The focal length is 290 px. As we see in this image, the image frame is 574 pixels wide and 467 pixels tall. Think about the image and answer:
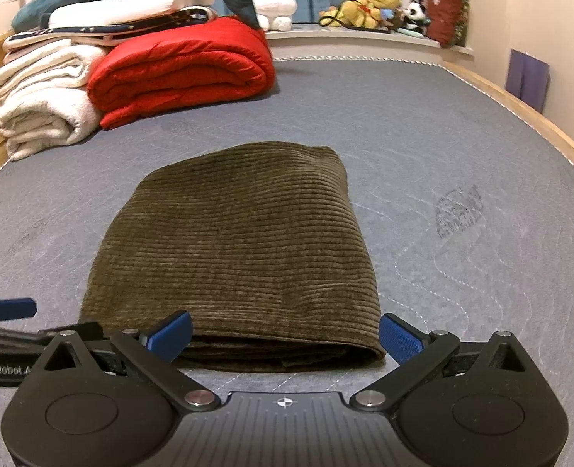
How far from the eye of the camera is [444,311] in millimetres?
253

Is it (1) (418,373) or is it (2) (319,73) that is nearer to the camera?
(1) (418,373)

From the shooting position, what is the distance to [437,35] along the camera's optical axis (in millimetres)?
983

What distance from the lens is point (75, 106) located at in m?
0.640

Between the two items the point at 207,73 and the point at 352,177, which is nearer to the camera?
the point at 352,177

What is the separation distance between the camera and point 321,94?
729 millimetres

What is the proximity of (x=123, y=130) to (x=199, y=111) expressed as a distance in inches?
9.34

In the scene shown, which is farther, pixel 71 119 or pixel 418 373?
pixel 71 119

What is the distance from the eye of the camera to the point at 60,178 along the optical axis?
55.5 centimetres

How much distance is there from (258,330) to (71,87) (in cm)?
95.7

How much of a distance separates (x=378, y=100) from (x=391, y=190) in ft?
1.396

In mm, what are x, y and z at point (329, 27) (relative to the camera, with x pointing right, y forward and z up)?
(200, 1134, 1003)

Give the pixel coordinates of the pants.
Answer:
[235,249]

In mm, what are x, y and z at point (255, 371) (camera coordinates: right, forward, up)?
(-28, 227, -117)

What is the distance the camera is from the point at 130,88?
0.660 metres

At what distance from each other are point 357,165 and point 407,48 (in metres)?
1.040

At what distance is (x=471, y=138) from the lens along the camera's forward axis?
0.531 meters

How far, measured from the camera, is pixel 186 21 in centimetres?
64.5
